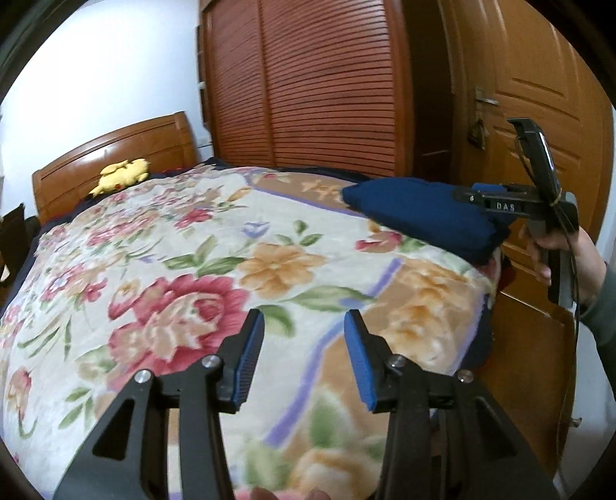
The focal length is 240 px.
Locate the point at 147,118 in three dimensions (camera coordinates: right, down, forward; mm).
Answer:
(-1310, -1130, 1380)

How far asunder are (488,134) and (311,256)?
1.04 metres

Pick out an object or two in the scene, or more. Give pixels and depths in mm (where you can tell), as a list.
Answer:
- wooden door (546, 114)
- wooden headboard (114, 153): 1237 mm
- floral blanket (192, 269): 444 mm
- folded dark blue garment (420, 212): 391 mm
- yellow plush toy (121, 175): 1188 mm
- slatted wardrobe (308, 84): 762 mm

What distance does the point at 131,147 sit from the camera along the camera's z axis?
52.12 inches

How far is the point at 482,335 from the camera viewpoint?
25.4 centimetres

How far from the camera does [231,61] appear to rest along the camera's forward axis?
1.03 metres

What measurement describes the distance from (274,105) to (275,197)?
596 millimetres

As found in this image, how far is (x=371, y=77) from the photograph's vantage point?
580 mm

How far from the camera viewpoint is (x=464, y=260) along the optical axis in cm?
33.6

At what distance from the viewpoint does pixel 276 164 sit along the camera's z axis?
1133mm

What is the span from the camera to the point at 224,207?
28.79 inches

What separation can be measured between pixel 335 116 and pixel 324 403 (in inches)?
34.21

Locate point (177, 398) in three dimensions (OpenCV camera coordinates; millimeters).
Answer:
(-44, 49, 61)

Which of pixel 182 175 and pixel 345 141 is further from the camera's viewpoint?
pixel 182 175

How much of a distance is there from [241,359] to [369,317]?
235mm

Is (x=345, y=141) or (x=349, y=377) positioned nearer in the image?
(x=349, y=377)

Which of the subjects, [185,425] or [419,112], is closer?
[185,425]

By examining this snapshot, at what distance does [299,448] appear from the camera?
0.516 feet
